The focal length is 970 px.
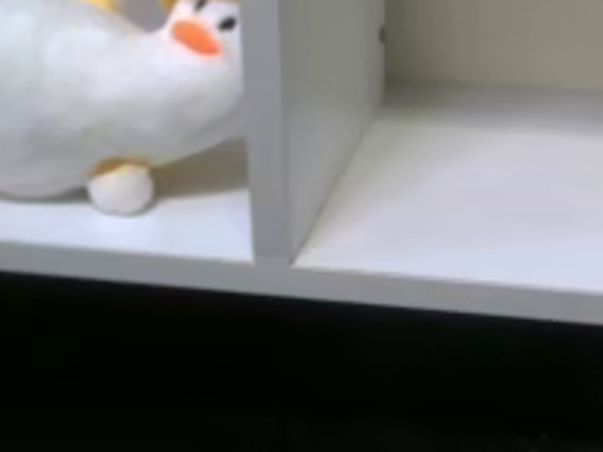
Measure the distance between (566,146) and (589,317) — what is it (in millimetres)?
130

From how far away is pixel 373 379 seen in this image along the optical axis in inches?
16.22

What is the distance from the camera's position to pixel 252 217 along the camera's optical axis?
1.060 ft

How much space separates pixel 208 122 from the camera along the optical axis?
35.1 cm

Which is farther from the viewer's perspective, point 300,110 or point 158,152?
point 158,152

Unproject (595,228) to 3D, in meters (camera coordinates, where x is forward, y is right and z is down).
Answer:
(0.339, 0.107, 0.001)

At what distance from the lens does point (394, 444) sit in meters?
0.374

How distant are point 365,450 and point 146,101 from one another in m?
0.152

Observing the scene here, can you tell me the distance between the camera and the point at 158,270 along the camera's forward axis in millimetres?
341

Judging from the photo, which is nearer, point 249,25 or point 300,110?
point 249,25

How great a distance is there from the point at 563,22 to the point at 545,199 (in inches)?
5.53

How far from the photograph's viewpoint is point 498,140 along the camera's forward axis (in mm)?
420

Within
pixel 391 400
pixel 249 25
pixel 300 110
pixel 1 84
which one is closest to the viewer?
pixel 249 25

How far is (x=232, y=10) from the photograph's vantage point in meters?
0.347

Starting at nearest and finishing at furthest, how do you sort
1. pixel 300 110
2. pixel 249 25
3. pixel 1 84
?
pixel 249 25 → pixel 300 110 → pixel 1 84

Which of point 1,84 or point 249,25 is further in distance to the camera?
point 1,84

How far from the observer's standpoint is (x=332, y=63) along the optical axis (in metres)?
0.360

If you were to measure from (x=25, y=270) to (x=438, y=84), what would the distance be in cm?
23.2

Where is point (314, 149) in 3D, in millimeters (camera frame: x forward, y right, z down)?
(343, 6, -27)

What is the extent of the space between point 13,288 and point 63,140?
165mm

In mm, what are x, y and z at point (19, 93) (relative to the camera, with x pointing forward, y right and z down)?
(349, -94, -45)

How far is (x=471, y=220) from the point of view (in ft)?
1.148

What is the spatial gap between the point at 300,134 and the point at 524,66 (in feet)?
0.654
